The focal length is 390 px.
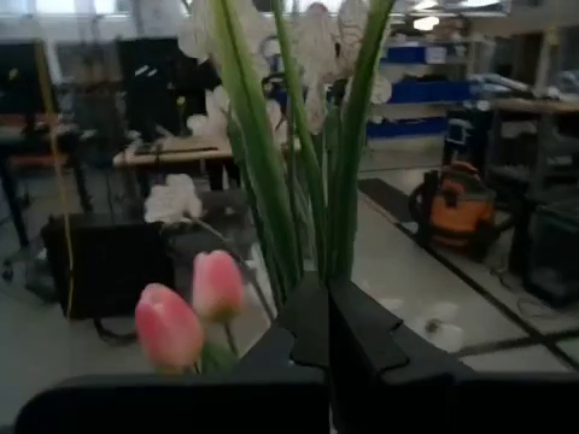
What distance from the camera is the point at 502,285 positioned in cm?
254.0

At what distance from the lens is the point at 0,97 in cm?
261.5

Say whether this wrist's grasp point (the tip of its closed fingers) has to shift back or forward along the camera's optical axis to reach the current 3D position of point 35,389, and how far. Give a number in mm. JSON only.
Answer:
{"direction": "forward", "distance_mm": 1674}

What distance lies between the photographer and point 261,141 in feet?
0.411

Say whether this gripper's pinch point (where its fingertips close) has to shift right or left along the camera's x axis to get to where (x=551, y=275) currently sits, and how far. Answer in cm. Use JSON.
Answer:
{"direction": "right", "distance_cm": 159.3}

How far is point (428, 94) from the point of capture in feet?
17.902

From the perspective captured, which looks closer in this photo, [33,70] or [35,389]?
[35,389]

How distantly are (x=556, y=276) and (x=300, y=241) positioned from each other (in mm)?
2752

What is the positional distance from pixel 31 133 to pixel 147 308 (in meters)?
3.004

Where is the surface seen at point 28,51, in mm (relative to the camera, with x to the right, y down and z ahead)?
(-1649, -1048, 2463)

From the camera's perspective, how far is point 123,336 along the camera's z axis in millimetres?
2132

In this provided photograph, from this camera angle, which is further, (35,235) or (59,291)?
(35,235)

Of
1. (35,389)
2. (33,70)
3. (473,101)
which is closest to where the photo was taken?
(35,389)

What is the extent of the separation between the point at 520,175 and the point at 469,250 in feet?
4.009

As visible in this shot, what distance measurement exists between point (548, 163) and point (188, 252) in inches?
127.13

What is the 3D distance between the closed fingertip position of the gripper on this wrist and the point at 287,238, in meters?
0.023

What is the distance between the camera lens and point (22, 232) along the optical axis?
9.821ft

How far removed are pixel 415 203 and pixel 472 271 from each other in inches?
30.65

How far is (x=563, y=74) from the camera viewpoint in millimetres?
4091

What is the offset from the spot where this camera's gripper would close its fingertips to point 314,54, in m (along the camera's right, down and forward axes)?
(-0.002, -0.075, 0.024)

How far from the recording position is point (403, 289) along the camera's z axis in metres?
2.532

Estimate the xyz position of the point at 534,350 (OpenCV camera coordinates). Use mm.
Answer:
(1248, 678, 1952)

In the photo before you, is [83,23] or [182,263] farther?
[83,23]

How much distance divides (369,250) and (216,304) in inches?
116.80

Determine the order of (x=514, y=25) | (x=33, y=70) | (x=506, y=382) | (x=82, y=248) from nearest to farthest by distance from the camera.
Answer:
(x=506, y=382)
(x=82, y=248)
(x=33, y=70)
(x=514, y=25)

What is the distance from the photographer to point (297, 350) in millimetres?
62

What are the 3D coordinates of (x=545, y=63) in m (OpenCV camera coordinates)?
(2.797, -1.677, 4.215)
